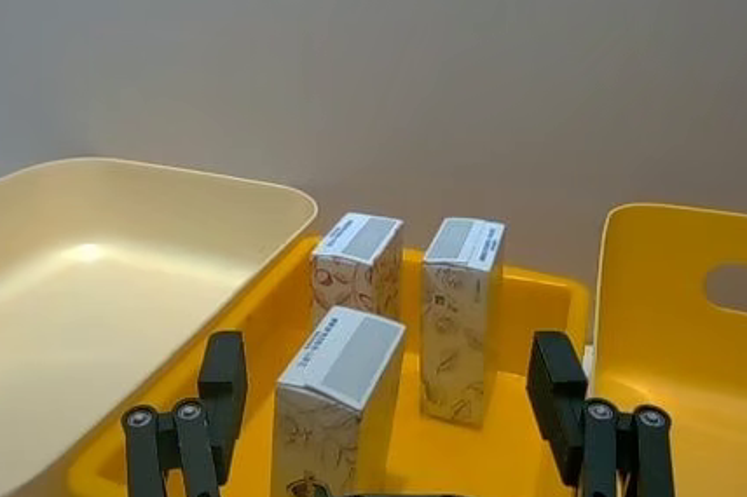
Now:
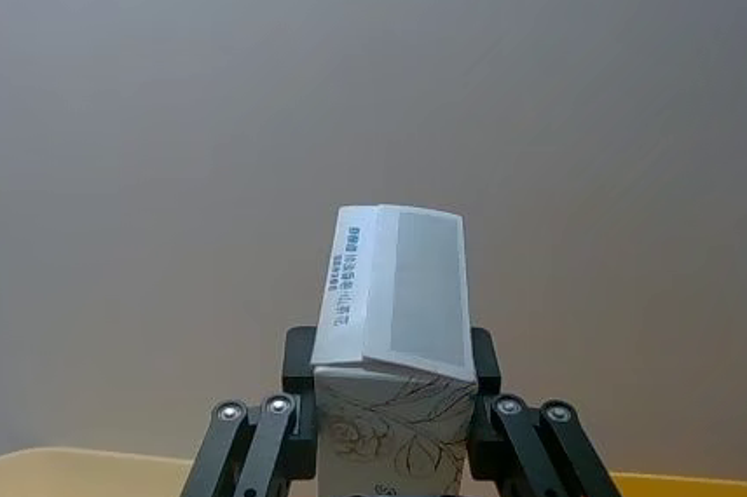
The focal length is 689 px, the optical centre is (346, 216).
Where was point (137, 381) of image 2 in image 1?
[197, 93]
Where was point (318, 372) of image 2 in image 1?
moved
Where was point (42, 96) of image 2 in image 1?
out of view
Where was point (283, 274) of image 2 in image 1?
out of view
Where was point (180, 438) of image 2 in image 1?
[238, 155]
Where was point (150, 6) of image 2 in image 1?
out of view
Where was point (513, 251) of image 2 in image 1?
out of view
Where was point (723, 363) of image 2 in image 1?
out of view
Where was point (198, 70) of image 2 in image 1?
out of view
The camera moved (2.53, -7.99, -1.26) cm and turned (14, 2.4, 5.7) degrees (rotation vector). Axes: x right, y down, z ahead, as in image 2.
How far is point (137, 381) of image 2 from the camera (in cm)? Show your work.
Match in image 1: (197, 93)
Lens distortion: small
With the camera's turn undone = (197, 93) rotated by (-14, -2.4, -5.7) degrees = (165, 279)
Shift in y = 279 - 381 = -102 px
Pixels from centre = 279 - 216 = 63 px
Depth = (focal length * move down - pixels from centre * move ahead) / shift = (689 * (-7.99) - 63 * (-1.26)) / (-102) = (-5505.11 - (-79.38)) / (-102) = -5425.73 / (-102) = 53.2 cm
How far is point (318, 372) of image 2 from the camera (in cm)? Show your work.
Match in image 1: it moved, so can't triangulate
Depth by eye ~ 14.8 cm
